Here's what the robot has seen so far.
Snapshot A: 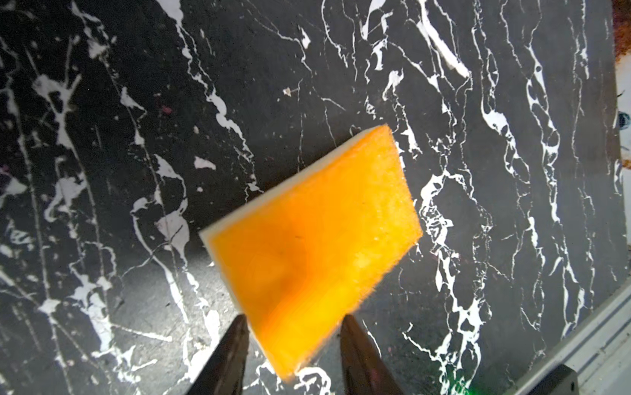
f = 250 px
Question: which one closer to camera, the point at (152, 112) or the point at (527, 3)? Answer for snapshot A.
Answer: Comparing the point at (152, 112) and the point at (527, 3), the smaller distance from the camera belongs to the point at (152, 112).

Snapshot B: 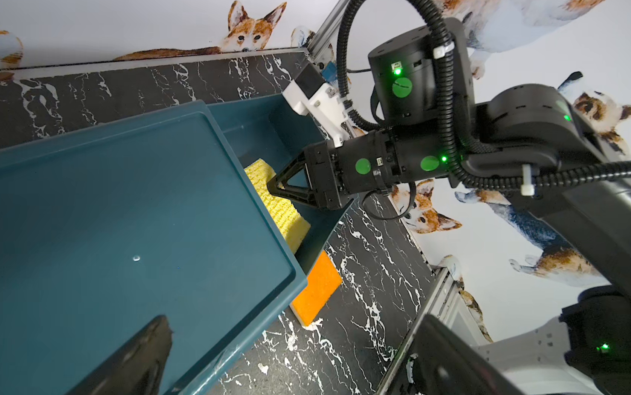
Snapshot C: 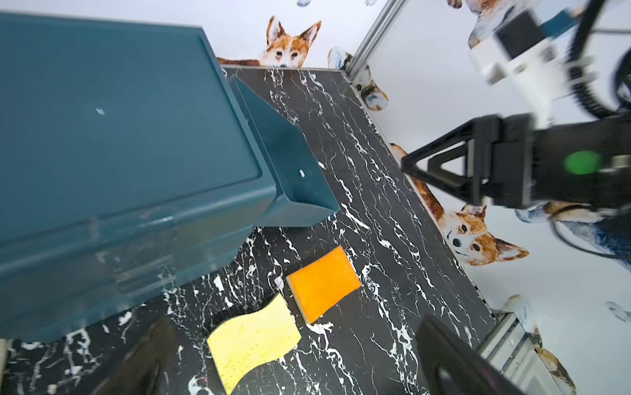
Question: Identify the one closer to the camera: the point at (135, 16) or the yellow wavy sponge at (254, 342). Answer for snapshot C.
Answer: Comparing how far the point at (135, 16) and the yellow wavy sponge at (254, 342) are from the camera, the nearer is the yellow wavy sponge at (254, 342).

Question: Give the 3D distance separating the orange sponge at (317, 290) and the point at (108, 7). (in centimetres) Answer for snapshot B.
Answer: distance from the orange sponge at (317, 290) to the point at (108, 7) is roughly 53.6 cm

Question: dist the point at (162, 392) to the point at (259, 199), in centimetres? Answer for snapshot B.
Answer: The distance from the point at (162, 392) to the point at (259, 199) is 13.8 cm.

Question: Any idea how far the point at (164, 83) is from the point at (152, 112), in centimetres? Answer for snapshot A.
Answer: The point at (164, 83) and the point at (152, 112) are 1.5 cm apart.

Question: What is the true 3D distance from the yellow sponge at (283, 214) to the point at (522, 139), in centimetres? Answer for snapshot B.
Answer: The yellow sponge at (283, 214) and the point at (522, 139) are 22.1 cm apart.

